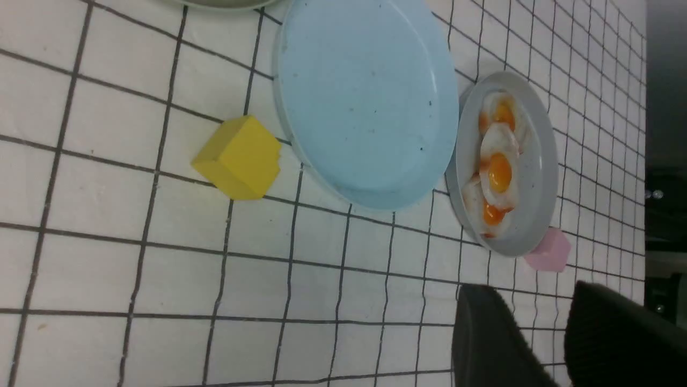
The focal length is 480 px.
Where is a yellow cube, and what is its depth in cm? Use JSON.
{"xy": [239, 157], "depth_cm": 26.6}
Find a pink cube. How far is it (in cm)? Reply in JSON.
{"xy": [548, 251], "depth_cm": 50.5}
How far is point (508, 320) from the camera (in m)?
0.094
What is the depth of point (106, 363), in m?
0.251
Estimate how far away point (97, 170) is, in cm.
25.0
